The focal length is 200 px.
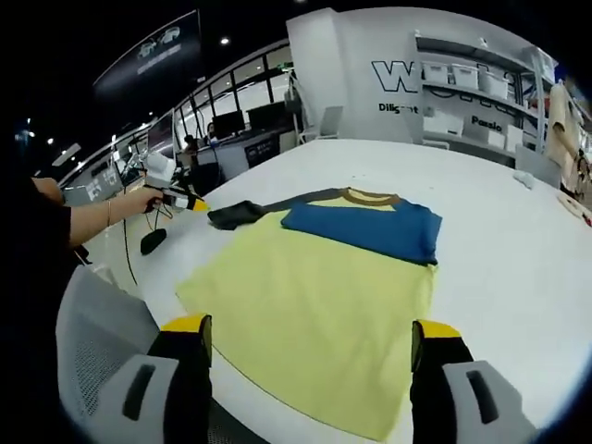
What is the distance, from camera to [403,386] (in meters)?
0.129

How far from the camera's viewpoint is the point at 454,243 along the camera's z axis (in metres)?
0.269

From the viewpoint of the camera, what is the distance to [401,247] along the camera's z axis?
11.08 inches

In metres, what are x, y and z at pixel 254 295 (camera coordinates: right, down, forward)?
(-0.072, 0.089, 0.258)

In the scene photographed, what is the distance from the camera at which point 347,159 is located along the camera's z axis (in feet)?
2.322

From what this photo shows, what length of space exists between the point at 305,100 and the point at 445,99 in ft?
6.028

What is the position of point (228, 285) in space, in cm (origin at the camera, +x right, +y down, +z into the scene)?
(-12.1, 8.3, 28.0)

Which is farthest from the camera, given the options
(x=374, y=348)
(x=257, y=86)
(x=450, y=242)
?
(x=257, y=86)

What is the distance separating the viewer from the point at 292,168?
0.700 meters

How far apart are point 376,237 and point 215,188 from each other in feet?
8.301

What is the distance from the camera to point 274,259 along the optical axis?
31.2cm

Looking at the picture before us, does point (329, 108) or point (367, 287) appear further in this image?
point (329, 108)

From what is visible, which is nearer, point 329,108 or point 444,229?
point 444,229

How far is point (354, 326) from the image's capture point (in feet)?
0.654

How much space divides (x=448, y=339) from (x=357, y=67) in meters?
2.887

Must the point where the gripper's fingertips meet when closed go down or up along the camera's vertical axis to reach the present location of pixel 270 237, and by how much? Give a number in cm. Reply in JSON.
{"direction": "up", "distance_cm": 4.5}

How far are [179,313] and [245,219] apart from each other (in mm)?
245

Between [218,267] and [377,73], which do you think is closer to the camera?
[218,267]

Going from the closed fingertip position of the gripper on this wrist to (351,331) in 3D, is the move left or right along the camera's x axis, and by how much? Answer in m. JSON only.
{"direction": "right", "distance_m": 0.040}

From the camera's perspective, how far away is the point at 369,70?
1786 mm

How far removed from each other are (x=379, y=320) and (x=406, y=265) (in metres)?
0.100

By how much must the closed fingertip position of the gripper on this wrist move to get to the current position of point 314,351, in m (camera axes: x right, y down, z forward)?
(-0.002, 0.073, 0.055)

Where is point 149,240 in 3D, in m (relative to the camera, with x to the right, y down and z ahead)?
(-0.434, 0.025, 0.411)

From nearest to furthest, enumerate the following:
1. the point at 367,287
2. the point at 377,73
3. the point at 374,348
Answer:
the point at 374,348 → the point at 367,287 → the point at 377,73

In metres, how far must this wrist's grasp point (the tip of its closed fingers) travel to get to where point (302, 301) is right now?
0.119

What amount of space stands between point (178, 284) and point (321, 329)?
26.9 centimetres

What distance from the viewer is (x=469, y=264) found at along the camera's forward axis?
227mm
